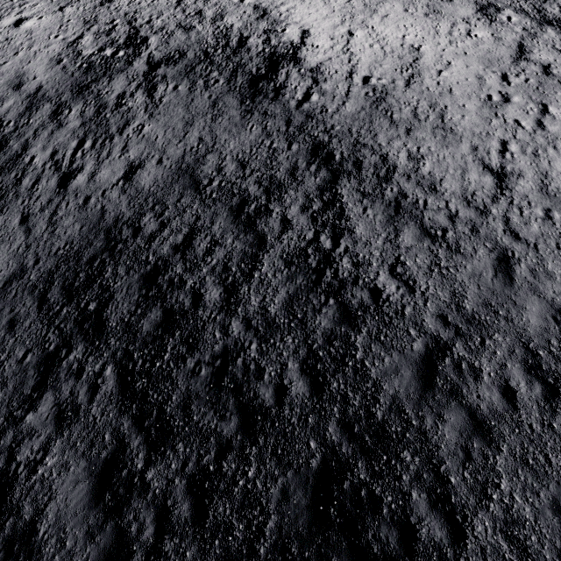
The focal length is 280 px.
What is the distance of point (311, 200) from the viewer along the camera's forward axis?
10.8m

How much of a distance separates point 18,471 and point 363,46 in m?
24.1

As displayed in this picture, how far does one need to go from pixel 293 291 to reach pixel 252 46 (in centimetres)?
1618

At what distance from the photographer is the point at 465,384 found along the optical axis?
7367mm

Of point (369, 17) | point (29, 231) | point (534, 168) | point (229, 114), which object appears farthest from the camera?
point (369, 17)

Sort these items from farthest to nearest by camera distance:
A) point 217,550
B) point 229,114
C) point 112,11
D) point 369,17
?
1. point 112,11
2. point 369,17
3. point 229,114
4. point 217,550

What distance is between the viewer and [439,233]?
9.59 m

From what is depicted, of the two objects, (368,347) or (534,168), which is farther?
(534,168)

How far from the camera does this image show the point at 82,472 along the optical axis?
7.78 metres

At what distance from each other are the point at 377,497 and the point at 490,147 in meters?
13.2

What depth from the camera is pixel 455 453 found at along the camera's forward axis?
6.73m

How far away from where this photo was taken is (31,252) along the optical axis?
11.2 meters

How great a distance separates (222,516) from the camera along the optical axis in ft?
22.6

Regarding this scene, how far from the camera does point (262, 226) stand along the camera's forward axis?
1042 centimetres

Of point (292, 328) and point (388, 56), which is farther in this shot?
point (388, 56)

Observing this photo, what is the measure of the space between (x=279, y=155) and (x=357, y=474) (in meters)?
11.5

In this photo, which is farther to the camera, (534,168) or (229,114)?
(229,114)

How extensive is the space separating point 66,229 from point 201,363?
835 cm

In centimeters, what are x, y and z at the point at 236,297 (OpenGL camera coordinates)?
(-147, -57, -934)

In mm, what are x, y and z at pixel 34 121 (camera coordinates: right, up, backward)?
(-12621, 8167, -14398)

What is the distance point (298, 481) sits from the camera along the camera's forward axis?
6.94 meters

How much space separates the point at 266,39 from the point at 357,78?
6.81 m

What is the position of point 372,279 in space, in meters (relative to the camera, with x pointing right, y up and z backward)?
(2.95, 0.04, -9.05)
